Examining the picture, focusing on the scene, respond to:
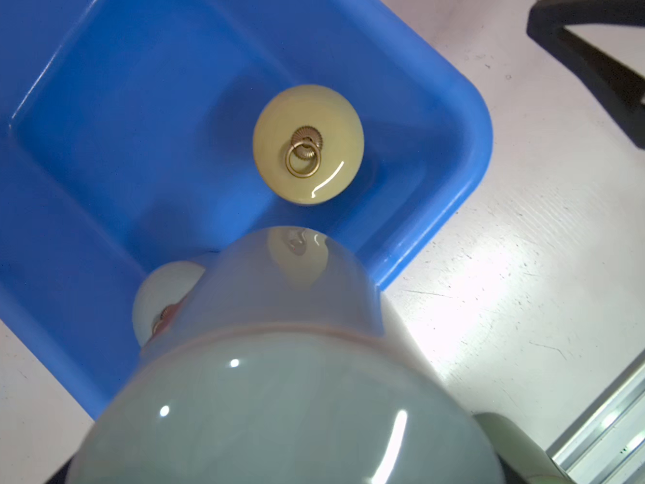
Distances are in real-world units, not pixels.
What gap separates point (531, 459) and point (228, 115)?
1.258 ft

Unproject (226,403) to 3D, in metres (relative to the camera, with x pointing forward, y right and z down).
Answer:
(0.049, -0.015, 0.023)

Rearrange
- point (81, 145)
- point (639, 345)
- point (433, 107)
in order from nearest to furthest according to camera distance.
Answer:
point (433, 107), point (81, 145), point (639, 345)

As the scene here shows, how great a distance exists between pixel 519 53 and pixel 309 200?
0.249 m

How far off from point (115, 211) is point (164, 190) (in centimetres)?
5.8

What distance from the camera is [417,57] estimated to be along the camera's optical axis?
0.199 meters

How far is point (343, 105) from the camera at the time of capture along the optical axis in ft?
0.758

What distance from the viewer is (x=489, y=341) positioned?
0.338 metres

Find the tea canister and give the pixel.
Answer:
(282, 453)

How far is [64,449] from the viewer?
1.077ft

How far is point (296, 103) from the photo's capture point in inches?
8.91

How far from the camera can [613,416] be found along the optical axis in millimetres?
345

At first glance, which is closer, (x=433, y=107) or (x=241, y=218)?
(x=433, y=107)

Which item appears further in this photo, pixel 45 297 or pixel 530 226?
pixel 530 226

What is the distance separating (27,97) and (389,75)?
14.28 inches

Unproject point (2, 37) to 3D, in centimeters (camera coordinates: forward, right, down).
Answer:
(25.1, -28.6, -17.2)

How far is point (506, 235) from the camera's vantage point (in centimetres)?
33.2

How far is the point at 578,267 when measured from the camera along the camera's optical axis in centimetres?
33.6
